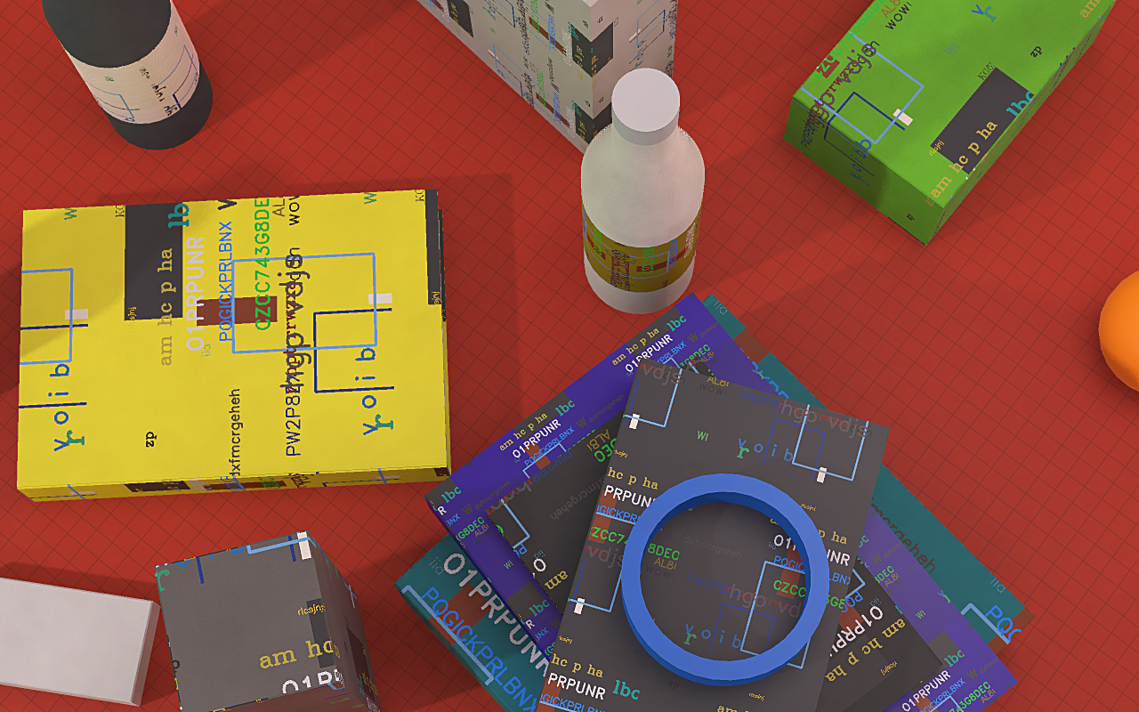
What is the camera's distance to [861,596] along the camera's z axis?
97.5 cm

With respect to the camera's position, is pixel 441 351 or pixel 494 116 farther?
pixel 494 116

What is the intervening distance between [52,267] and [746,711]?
44.6cm

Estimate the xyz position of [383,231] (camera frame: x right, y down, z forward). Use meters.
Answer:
(-0.099, -0.066, 1.107)

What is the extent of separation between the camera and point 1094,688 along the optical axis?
3.508ft

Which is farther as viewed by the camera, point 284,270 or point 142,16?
point 284,270

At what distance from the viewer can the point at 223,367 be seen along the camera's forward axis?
1.089 m

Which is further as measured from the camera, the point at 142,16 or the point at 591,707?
the point at 142,16

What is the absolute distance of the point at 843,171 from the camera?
112.8cm

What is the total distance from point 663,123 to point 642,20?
0.136m

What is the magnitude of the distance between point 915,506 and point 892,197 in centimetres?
18.0

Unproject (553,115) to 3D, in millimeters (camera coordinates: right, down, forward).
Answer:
(-9, -132, 1140)

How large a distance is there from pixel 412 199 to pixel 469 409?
0.383ft

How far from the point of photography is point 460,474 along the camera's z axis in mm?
1003

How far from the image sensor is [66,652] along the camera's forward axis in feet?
3.492

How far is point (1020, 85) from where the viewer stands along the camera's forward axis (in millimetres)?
1089

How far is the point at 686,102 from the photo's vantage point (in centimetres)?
115.9

